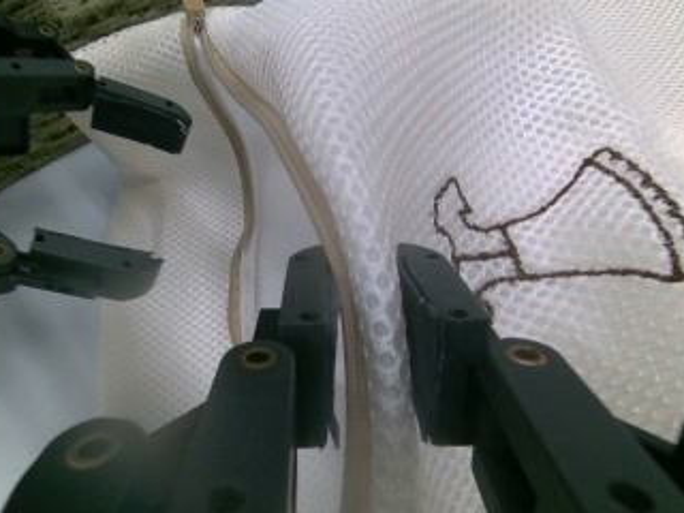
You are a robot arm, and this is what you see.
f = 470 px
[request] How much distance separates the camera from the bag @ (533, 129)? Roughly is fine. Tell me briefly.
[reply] 173 millimeters or so.
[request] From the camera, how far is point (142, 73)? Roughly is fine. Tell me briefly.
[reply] Around 210 millimeters.
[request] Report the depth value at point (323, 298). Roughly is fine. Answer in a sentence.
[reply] It's 81 millimeters away.
